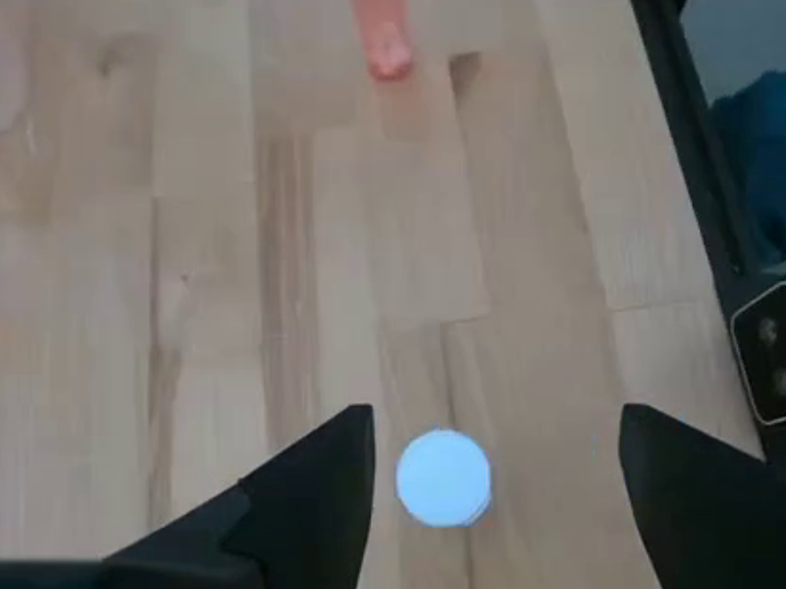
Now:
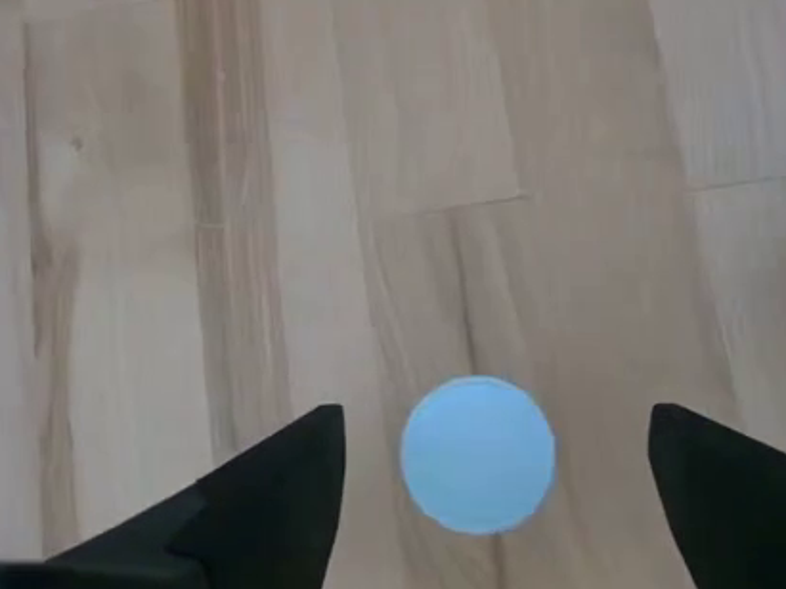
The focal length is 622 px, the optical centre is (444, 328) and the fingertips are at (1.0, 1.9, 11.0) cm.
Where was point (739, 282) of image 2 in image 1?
[644, 375]
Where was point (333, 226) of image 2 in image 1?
[358, 335]
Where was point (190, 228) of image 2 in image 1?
[258, 338]
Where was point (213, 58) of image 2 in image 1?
[279, 222]
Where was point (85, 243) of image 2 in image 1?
[186, 347]
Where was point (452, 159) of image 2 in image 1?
[442, 289]
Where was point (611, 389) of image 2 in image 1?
[550, 446]
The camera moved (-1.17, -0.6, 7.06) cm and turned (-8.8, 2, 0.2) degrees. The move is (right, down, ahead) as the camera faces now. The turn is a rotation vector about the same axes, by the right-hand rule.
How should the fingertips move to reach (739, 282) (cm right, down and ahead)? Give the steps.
Same point in image 1: (644, 375)
Lens distortion: small
Without the rotation = (644, 375) rotated by (8.8, -2, -0.2) degrees = (620, 279)
Parallax in x = 620 − 739 = -119 px
Pixels from centre = 620 − 444 = 176 px
Depth = (focal length × move right − pixels from centre × move ahead) / parallax = (622 × (-1.17) − 176 × 7.06) / (-119) = (-727.74 − 1242.56) / (-119) = -1970.3 / (-119) = 16.6 cm
Right of the camera = (x − centre x) × depth / focal length = (739 − 444) × 16.6 / 622 = 7.9 cm
Down from the camera = (y − centre y) × depth / focal length = (282 − 328) × 16.6 / 622 = -1.2 cm
From the fingertips = (right, down, depth) − fingertips = (7.9, -1.2, 16.6) − (1.0, 1.9, 11.0) = (6.9, -3.1, 5.6) cm
Between the fingers? no
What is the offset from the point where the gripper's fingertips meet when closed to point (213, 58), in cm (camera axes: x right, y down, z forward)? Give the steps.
Same point in image 1: (279, 222)
Lens distortion: small
Without the rotation = (279, 222) rotated by (8.8, -2, -0.2) degrees = (248, 119)
Parallax in y = 119 − 58 = 61 px
Pixels from centre = 119 − 328 = -209 px
Depth = (focal length × move down − pixels from centre × move ahead) / parallax = (622 × (-0.6) − (-209) × 7.06) / 61 = (-373.2 − (-1475.54)) / 61 = 1102.34 / 61 = 18.1 cm
Right of the camera = (x − centre x) × depth / focal length = (213 − 444) × 18.1 / 622 = -6.7 cm
Down from the camera = (y − centre y) × depth / focal length = (58 − 328) × 18.1 / 622 = -7.9 cm
From the fingertips = (right, down, depth) − fingertips = (-6.7, -7.9, 18.1) − (1.0, 1.9, 11.0) = (-7.7, -9.8, 7.1) cm
Between the fingers? no
